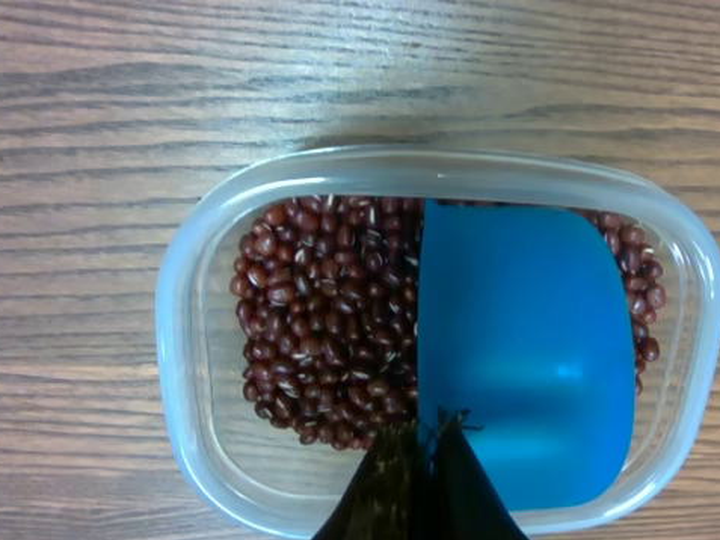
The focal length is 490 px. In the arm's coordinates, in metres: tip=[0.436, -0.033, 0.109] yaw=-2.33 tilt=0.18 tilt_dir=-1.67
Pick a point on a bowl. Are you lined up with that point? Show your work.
Bowl: at (221, 451)
Where the gripper would land: (405, 320)
Gap right in the image ≈ -0.057 m
Gap up in the image ≈ -0.035 m
Image right, in the arm's axes = (cos(yaw), sin(yaw)) = (cos(-2.33), sin(-2.33)) = (-0.688, -0.725)
Image up, in the arm's axes = (-sin(yaw), cos(yaw)) = (0.725, -0.688)
Move = gap right * image right + gap up * image up = -0.057 * (-0.688, -0.725) + (-0.035) * (0.725, -0.688) = (0.014, 0.065) m
Target = tip + move = (0.436, -0.033) + (0.014, 0.065) = (0.450, 0.032) m
Length of the move = sqrt(0.014^2 + 0.065^2) = 0.066 m
Lined up (within 0.02 m)? 0.066 >= 0.02, so no
